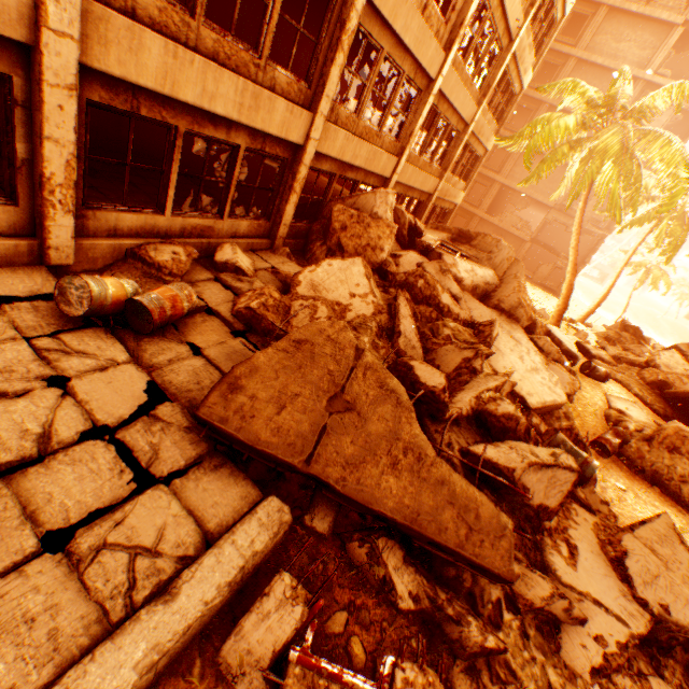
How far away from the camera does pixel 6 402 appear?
3375 mm

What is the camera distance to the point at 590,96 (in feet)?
50.6

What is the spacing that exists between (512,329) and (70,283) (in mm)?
10671

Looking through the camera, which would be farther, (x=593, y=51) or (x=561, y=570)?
(x=593, y=51)

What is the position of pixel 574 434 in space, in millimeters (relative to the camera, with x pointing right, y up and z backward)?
(5025, -1965, -7531)

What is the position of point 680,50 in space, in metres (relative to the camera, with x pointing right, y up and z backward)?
(24.48, 21.42, -25.06)

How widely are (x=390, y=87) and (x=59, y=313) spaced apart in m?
18.4

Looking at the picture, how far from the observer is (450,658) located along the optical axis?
146 inches

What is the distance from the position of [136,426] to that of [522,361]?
9392 mm

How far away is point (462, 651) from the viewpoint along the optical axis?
147 inches

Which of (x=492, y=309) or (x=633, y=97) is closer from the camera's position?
(x=492, y=309)

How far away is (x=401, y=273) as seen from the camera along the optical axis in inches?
320

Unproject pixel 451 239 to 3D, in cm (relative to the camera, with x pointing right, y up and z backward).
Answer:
(460, 451, -1480)

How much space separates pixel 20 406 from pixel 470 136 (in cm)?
1872

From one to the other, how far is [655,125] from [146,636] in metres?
37.2

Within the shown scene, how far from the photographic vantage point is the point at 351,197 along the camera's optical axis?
32.2 feet

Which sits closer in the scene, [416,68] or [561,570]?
[561,570]

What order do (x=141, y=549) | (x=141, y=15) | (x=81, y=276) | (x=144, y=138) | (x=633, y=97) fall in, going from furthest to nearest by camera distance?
(x=633, y=97) > (x=144, y=138) > (x=141, y=15) > (x=81, y=276) > (x=141, y=549)

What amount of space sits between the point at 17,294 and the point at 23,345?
1.11 meters

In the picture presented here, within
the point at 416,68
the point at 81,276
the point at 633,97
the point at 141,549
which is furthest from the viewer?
the point at 633,97

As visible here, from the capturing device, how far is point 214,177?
12102 mm

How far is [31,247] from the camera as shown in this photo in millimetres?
5047

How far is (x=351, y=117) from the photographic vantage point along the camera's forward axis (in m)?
8.96
